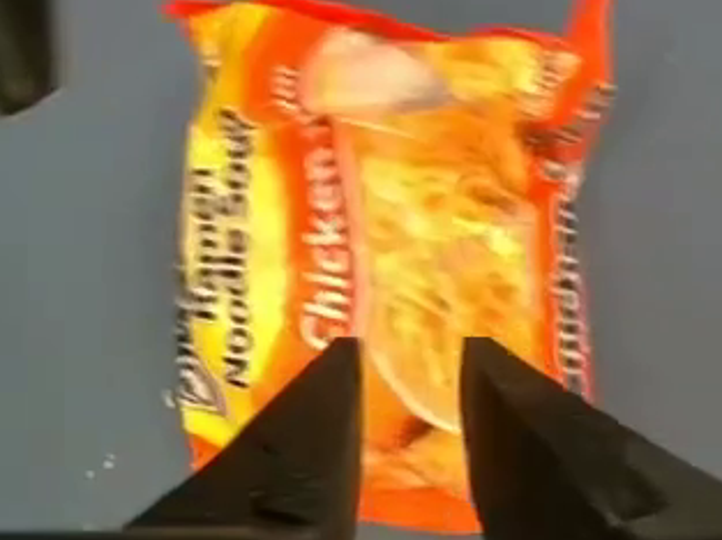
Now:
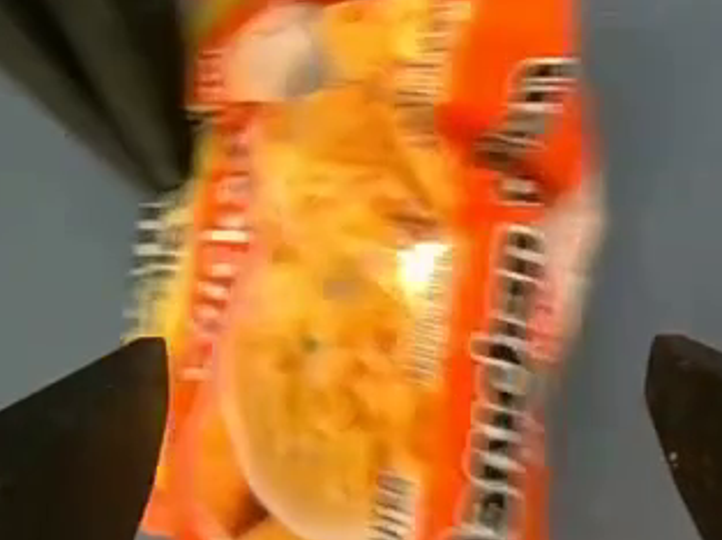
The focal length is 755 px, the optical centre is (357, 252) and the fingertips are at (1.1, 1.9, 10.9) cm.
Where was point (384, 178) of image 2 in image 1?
[479, 174]
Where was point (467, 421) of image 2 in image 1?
[553, 334]
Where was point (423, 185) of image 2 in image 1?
[507, 176]
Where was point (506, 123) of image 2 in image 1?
[564, 128]
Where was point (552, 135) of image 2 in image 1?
[587, 132]
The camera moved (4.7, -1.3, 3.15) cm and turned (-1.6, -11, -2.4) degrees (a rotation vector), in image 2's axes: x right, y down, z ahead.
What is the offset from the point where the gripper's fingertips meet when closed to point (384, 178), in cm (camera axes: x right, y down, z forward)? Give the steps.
Match in image 1: (479, 174)
Lens distortion: small
Without the rotation = (479, 174) rotated by (1.6, 11, 2.4) degrees = (639, 157)
Shift in x = 639 - 384 = 255 px
Pixels from centre = 639 - 357 = 282 px
Depth = (focal length * move right - pixels from centre * move ahead) / shift = (755 * 4.7 - 282 * 3.15) / 255 = (3548.5 - 888.3) / 255 = 2660.2 / 255 = 10.4 cm
Right of the camera = (x - centre x) * depth / focal length = (384 - 357) * 10.4 / 755 = 0.4 cm
Down from the camera = (y - centre y) * depth / focal length = (178 - 252) * 10.4 / 755 = -1.0 cm
From the fingertips = (right, down, depth) - fingertips = (0.4, -1.0, 10.4) - (1.1, 1.9, 10.9) = (-0.7, -2.9, -0.5) cm
Is that point where the fingertips would close? no
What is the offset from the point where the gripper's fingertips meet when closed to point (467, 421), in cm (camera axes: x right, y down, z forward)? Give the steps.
Match in image 1: (553, 334)
Lens distortion: small
Without the rotation = (553, 334) rotated by (1.6, 11, 2.4) degrees = (714, 330)
Shift in x = 714 - 467 = 247 px
Pixels from centre = 714 - 357 = 357 px
Depth = (focal length * move right - pixels from centre * move ahead) / shift = (755 * 4.7 - 357 * 3.15) / 247 = (3548.5 - 1124.55) / 247 = 2423.95 / 247 = 9.8 cm
Right of the camera = (x - centre x) * depth / focal length = (467 - 357) * 9.8 / 755 = 1.4 cm
Down from the camera = (y - centre y) * depth / focal length = (421 - 252) * 9.8 / 755 = 2.2 cm
From the fingertips = (right, down, depth) - fingertips = (1.4, 2.2, 9.8) - (1.1, 1.9, 10.9) = (0.3, 0.3, -1.1) cm
Is that point where the fingertips would close? yes
